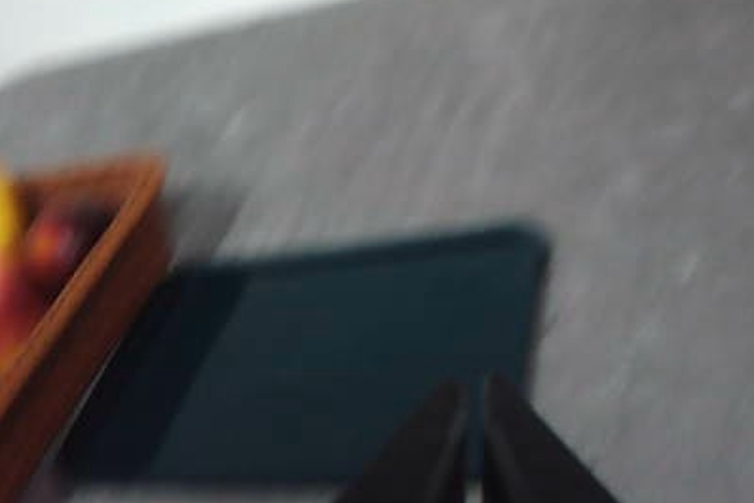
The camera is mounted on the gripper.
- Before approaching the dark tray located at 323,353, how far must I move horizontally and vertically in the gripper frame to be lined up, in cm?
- left by 7.9 centimetres, down by 17.4 centimetres
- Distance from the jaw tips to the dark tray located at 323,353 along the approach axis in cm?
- ~29.7 centimetres
